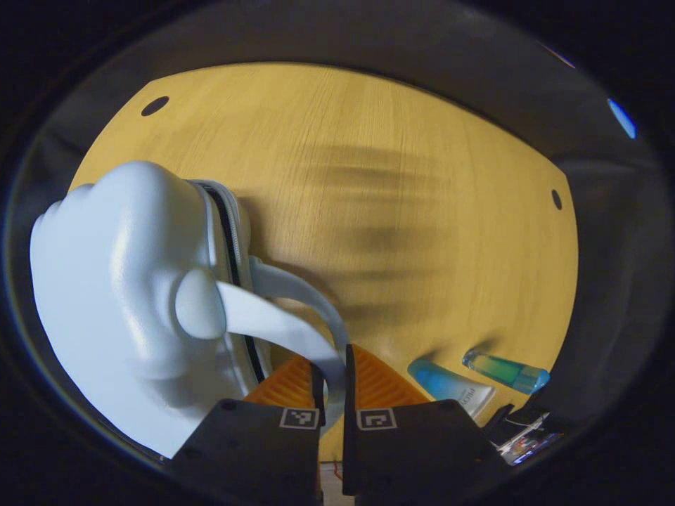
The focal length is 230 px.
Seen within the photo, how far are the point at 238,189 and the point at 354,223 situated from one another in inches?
5.41

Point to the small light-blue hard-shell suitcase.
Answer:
(121, 295)

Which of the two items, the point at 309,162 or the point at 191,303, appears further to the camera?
the point at 309,162

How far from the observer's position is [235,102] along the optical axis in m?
0.226

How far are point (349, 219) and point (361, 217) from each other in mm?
15

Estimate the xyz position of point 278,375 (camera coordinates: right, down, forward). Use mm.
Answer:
(-30, 71, 96)

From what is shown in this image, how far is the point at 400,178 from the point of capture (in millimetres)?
257

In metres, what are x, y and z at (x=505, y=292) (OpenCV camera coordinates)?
(0.265, 0.068, 0.279)

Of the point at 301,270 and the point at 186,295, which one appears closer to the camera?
the point at 186,295

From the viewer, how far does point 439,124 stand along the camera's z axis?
277 mm

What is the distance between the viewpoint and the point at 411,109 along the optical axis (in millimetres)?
270

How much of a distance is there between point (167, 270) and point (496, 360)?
330 mm

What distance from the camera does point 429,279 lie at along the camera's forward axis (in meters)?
0.254

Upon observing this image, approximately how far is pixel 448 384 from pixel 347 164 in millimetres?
294

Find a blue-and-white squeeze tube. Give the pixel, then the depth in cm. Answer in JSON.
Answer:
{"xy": [451, 386], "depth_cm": 16.1}

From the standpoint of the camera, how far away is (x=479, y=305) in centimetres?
26.7

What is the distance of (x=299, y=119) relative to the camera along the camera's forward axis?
9.44 inches

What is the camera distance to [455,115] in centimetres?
28.6

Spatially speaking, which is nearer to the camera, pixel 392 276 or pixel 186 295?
pixel 186 295
